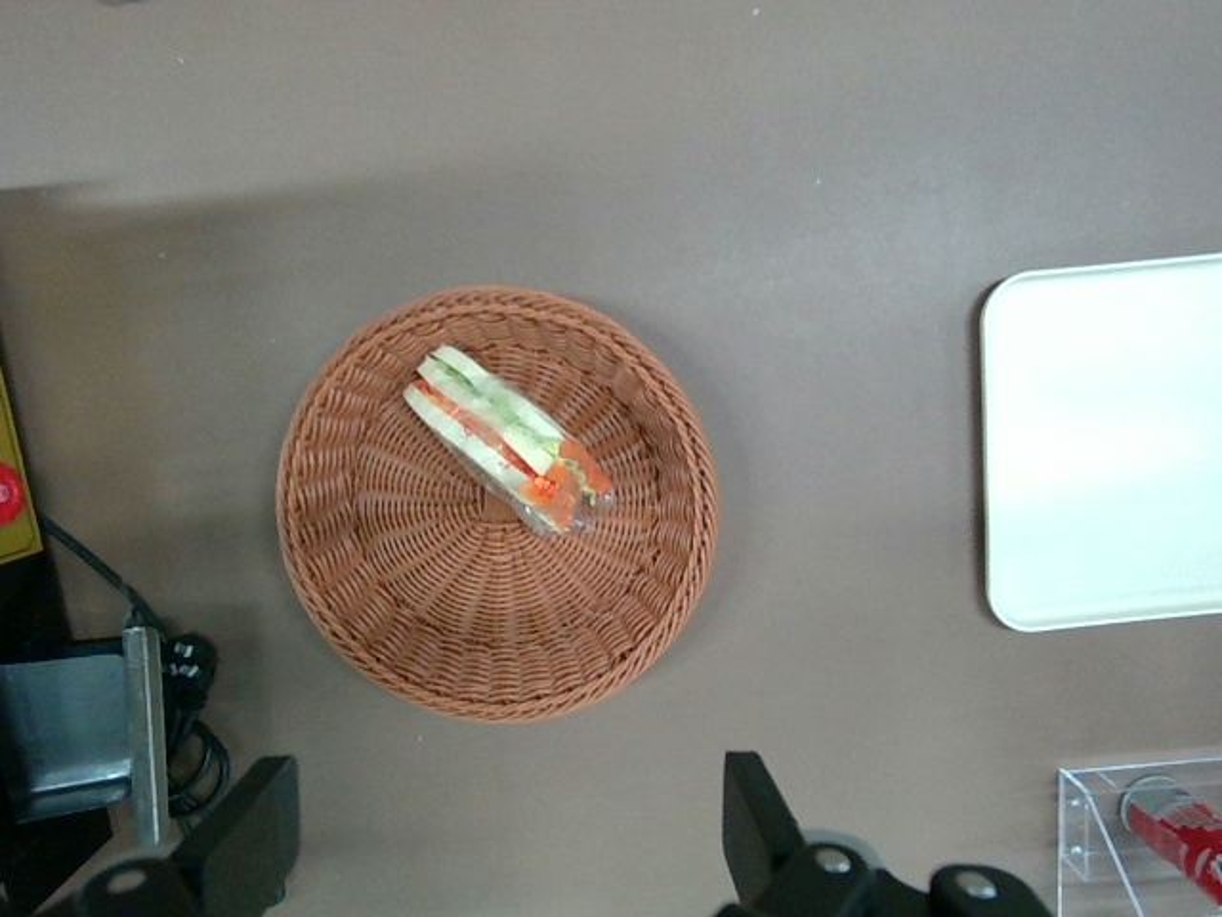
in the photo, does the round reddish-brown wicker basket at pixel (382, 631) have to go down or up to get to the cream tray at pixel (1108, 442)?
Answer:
Up
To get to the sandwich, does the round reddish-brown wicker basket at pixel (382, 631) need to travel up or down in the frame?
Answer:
Up
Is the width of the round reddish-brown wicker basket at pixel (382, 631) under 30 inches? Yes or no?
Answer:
Yes
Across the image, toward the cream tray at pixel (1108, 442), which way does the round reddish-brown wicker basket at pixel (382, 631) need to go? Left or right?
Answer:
Right
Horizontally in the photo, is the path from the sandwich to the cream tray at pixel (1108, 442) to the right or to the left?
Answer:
Right
